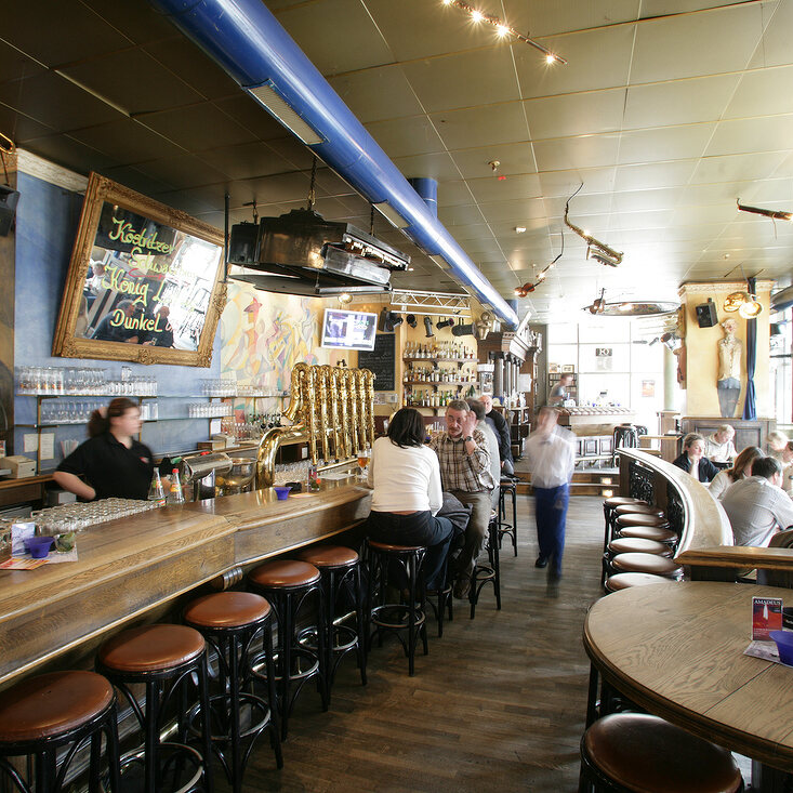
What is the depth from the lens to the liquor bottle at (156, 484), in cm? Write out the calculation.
Edge pixels: (157, 468), (151, 501)
Actual span parallel to the image plane ≈ 20.8 cm
Apparent span = √((157 - 151)² + (501 - 468)²) = 34 px
Focal length ≈ 560 px
Depth = focal length × actual span / apparent span = 560 × 20.8 / 34 = 342.6 cm
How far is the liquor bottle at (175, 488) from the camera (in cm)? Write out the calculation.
Edge pixels: (178, 468), (174, 504)
Actual span parallel to the image plane ≈ 20.2 cm
Apparent span = √((178 - 174)² + (504 - 468)²) = 36 px
Depth = focal length × actual span / apparent span = 560 × 20.2 / 36 = 314.2 cm
